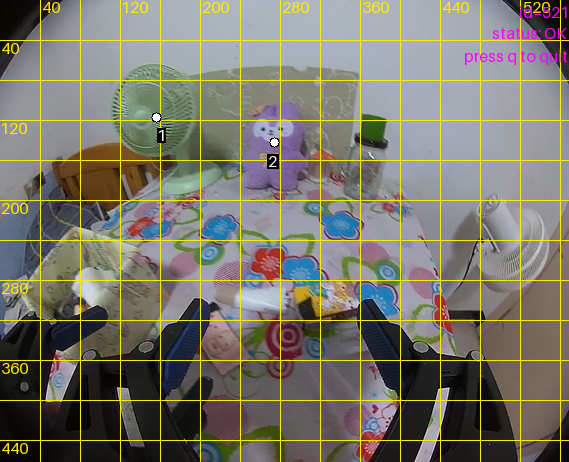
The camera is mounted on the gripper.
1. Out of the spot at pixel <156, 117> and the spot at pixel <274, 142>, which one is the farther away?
spot at pixel <274, 142>
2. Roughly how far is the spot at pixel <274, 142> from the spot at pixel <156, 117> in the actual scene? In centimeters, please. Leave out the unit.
25.5
